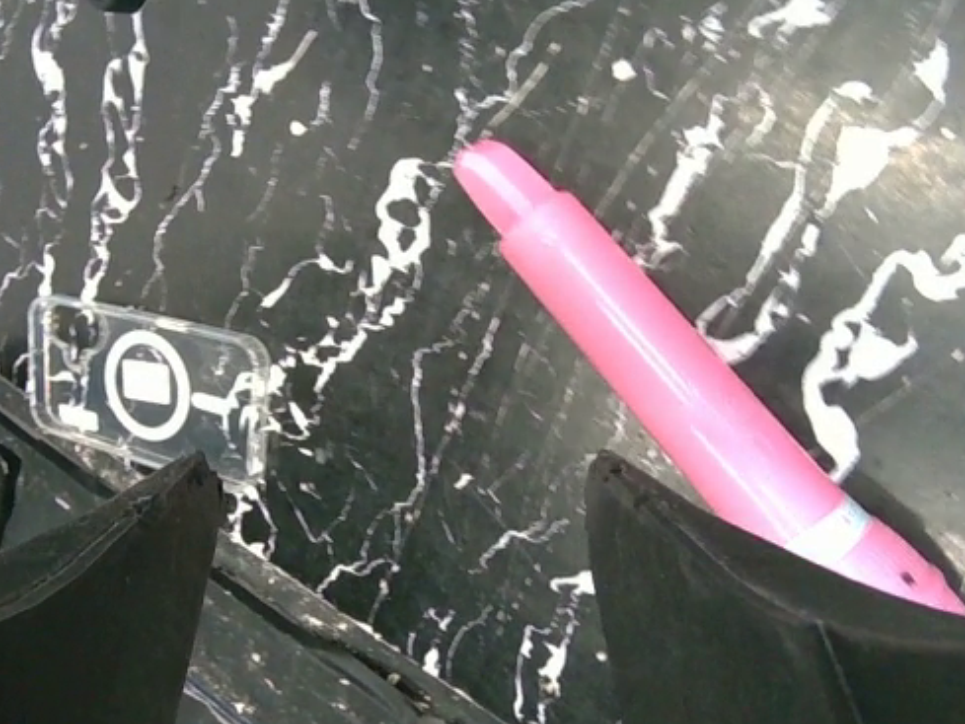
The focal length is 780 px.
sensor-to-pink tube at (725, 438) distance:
24 cm
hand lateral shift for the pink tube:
10 cm right
